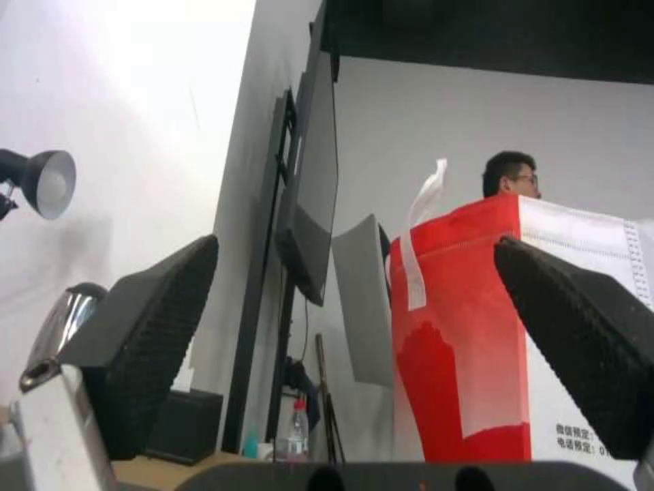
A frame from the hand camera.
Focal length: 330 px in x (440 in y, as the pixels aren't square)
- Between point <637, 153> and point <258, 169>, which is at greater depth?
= point <637, 153>
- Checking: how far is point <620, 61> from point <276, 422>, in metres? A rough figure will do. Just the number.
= 3.4
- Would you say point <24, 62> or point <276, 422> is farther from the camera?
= point <276, 422>
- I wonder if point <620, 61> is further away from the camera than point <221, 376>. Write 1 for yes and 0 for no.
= 1
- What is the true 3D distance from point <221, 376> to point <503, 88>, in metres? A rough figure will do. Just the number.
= 2.9
